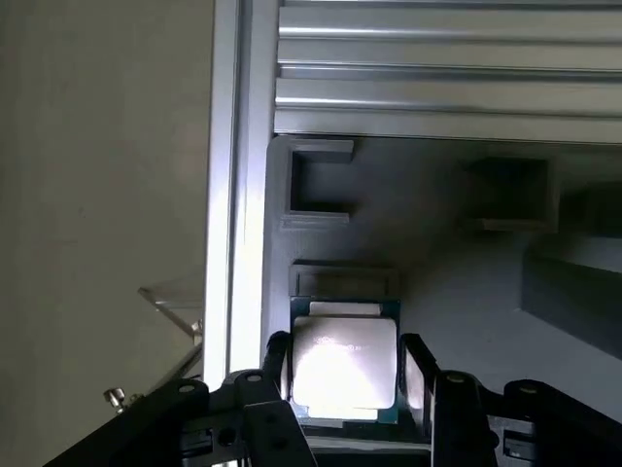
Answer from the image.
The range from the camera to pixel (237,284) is 225 millimetres.
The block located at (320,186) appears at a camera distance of 212 millimetres.
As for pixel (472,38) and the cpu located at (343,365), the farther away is pixel (472,38).
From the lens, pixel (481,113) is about 209 millimetres away.
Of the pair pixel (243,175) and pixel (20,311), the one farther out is pixel (20,311).
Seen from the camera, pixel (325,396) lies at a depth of 147 millimetres.
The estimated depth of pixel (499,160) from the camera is 177 millimetres.
